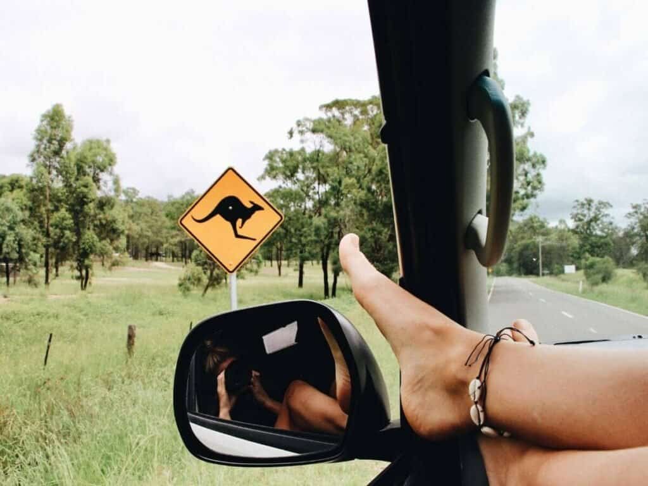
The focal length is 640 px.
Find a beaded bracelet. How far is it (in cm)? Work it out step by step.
Location: (481, 379)
Opposite edges: (479, 429), (497, 331)
Span in the image = √((497 − 479)² + (429 − 331)²) = 100 px
Actual span ≈ 8.2 cm
Depth = focal length × actual span ÷ span in the image = 640 × 8.2 ÷ 100 = 52.5 cm
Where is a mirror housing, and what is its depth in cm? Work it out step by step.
Location: (303, 443)
Opposite edges: (174, 383), (388, 405)
Span in the image = √((388 − 174)² + (405 − 383)²) = 215 px
Actual span ≈ 23.7 cm
Depth = focal length × actual span ÷ span in the image = 640 × 23.7 ÷ 215 = 70.5 cm
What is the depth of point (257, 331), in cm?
76.2
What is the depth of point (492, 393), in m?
0.519
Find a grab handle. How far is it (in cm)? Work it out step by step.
Location: (500, 169)
Opposite edges: (491, 265), (493, 80)
Span in the image = √((493 − 491)² + (265 − 80)²) = 185 px
Actual span ≈ 19.1 cm
Depth = focal length × actual span ÷ span in the image = 640 × 19.1 ÷ 185 = 66.1 cm
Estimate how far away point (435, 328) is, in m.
0.600
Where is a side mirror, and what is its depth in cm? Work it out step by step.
Location: (278, 388)
Opposite edges: (173, 384), (385, 390)
Span in the image = √((385 − 173)² + (390 − 384)²) = 212 px
Actual span ≈ 24.8 cm
Depth = focal length × actual span ÷ span in the image = 640 × 24.8 ÷ 212 = 74.9 cm
